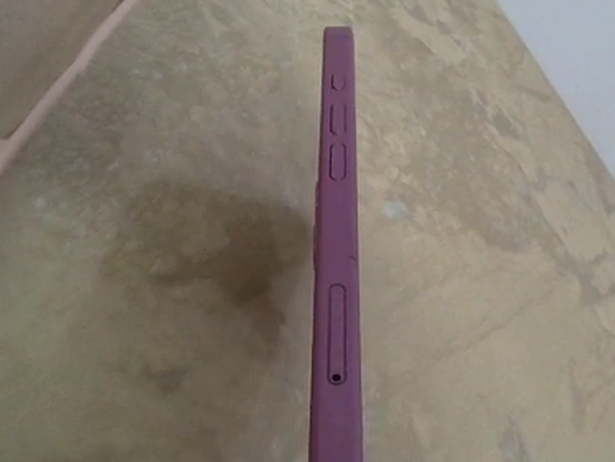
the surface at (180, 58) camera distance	20.7 centimeters
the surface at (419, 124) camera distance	28.2 centimeters
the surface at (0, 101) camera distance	16.5 centimeters
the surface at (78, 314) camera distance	15.7 centimeters
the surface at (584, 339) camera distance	31.3 centimeters
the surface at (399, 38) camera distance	29.4 centimeters
